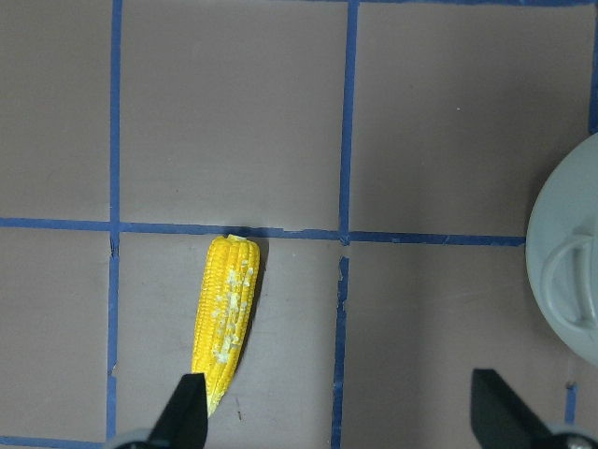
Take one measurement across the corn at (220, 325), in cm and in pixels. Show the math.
Actual span ~ 4.7 cm
Edges: (196, 321), (245, 329)
Span in the image = sqrt((245 - 196)**2 + (329 - 321)**2) = 50 px
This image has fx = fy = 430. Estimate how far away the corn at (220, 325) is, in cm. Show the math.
Depth = focal length * actual span / span in the image = 430 * 4.7 / 50 = 40.4 cm
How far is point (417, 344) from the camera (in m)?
0.444
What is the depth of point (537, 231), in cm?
38.1
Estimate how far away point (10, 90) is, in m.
0.447
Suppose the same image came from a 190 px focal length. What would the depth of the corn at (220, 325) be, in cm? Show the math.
Depth = focal length * actual span / span in the image = 190 * 4.7 / 50 = 17.9 cm
